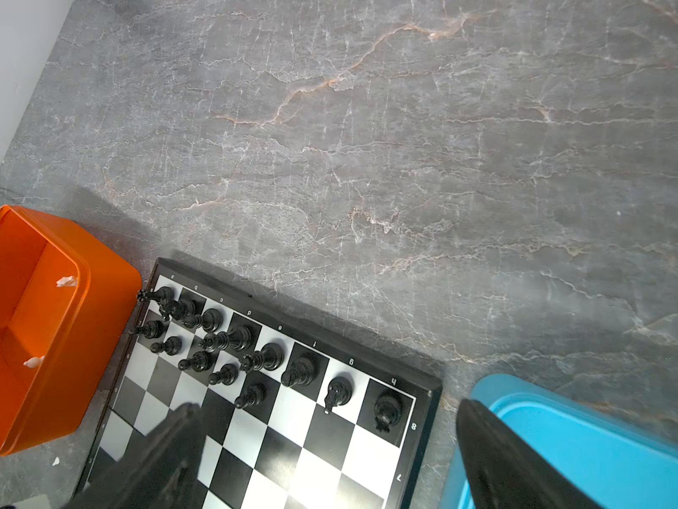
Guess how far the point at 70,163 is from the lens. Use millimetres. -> approximately 378 mm
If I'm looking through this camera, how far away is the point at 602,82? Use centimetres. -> approximately 20.8 cm
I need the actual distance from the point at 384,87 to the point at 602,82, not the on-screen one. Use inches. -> approximately 6.1 in
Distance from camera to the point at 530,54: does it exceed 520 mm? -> no
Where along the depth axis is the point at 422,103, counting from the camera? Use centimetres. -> approximately 24.4 cm
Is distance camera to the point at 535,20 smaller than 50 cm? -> yes
